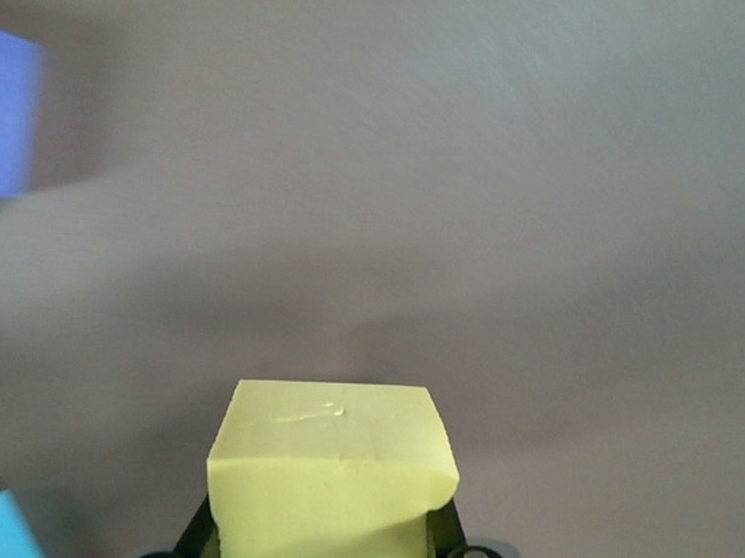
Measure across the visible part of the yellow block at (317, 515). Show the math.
Real span ≈ 5.0 cm
Edges: (215, 515), (424, 515)
Span in pixels = 424 − 215 = 209 px
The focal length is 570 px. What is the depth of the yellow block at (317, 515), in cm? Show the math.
Depth = focal length × real span / span in pixels = 570 × 5.0 / 209 = 13.6 cm
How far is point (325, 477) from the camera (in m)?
0.134
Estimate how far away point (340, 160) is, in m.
0.227
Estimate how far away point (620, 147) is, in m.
0.227
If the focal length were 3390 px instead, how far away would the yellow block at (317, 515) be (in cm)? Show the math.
Depth = focal length × real span / span in pixels = 3390 × 5.0 / 209 = 81.1 cm
